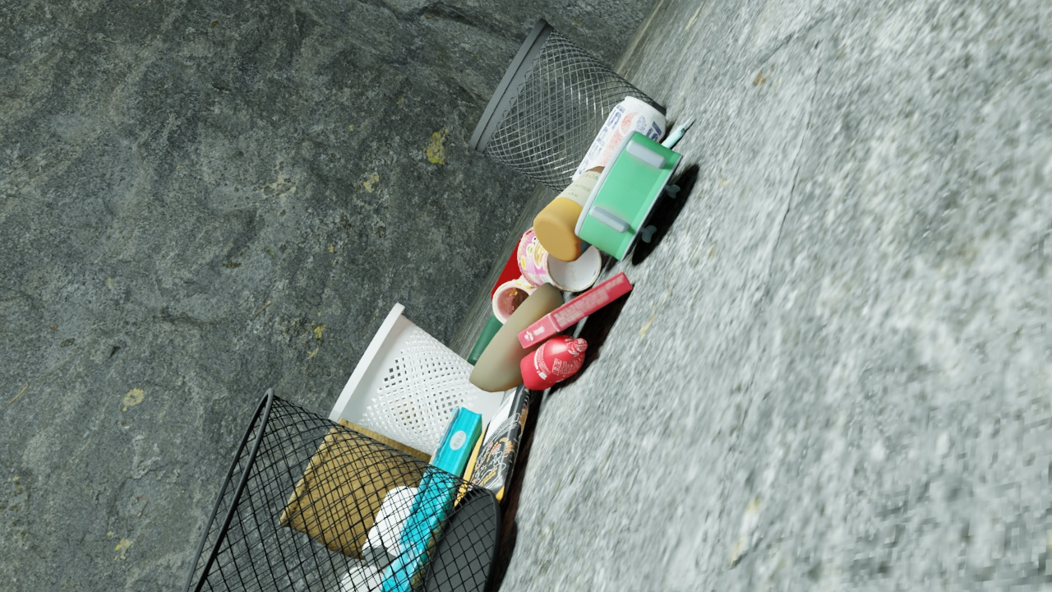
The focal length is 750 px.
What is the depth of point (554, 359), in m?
0.736
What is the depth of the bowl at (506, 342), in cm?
89.3
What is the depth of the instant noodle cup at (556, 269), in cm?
95.3
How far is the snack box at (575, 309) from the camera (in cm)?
76.7
